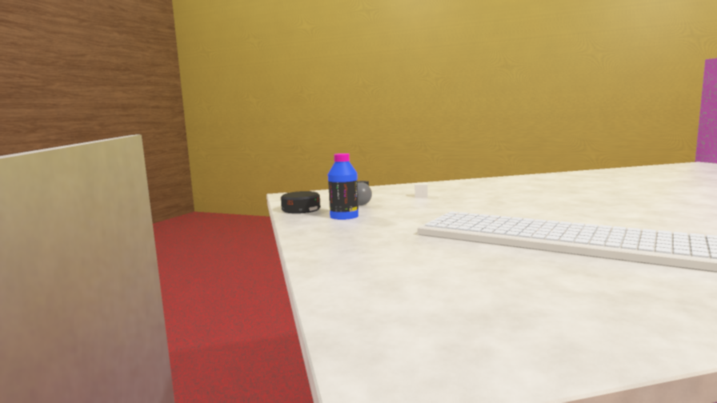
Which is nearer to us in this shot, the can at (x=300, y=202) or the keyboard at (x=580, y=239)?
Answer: the keyboard
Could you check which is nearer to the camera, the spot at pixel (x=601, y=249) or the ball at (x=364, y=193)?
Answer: Going with the spot at pixel (x=601, y=249).
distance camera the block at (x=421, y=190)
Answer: 1091 mm from the camera.
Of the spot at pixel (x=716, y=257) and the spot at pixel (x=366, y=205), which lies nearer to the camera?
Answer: Should be the spot at pixel (x=716, y=257).
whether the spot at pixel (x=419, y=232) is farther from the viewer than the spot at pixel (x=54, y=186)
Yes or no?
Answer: yes
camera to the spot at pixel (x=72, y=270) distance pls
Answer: It's roughly 654 mm from the lens.
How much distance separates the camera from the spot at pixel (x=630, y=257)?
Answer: It's 599 mm away.
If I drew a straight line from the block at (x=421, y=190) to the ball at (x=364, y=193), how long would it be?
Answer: Close to 161 mm.
